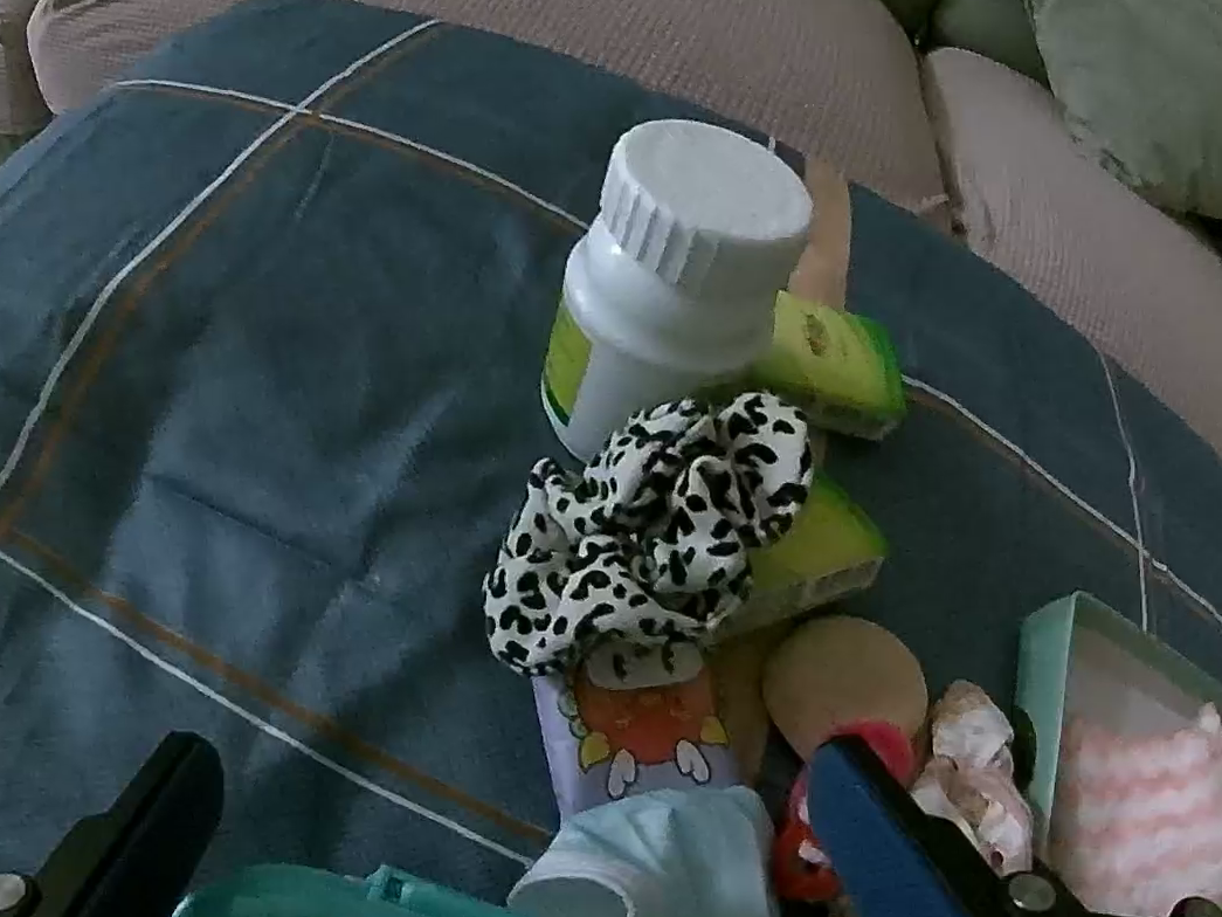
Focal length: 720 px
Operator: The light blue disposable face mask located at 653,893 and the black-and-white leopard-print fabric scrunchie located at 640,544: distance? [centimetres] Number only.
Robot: 7.6
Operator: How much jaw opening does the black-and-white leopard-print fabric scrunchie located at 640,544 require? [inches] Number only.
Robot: 2.0
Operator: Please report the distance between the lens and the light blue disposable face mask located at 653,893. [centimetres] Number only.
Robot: 13.1
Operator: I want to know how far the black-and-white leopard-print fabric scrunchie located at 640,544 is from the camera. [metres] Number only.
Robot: 0.160
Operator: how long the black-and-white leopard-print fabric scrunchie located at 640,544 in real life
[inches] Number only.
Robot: 3.0
